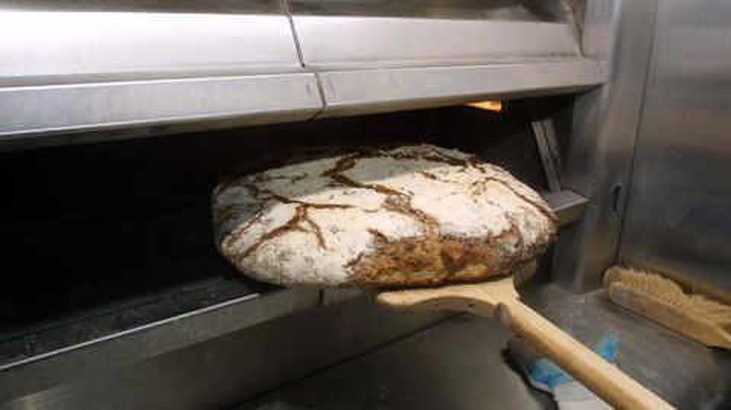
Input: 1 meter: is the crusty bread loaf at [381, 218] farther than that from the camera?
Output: no
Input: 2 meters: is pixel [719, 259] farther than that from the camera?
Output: no
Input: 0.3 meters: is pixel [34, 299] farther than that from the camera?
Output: yes
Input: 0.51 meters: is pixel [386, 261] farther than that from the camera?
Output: yes
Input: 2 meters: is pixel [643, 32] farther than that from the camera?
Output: no
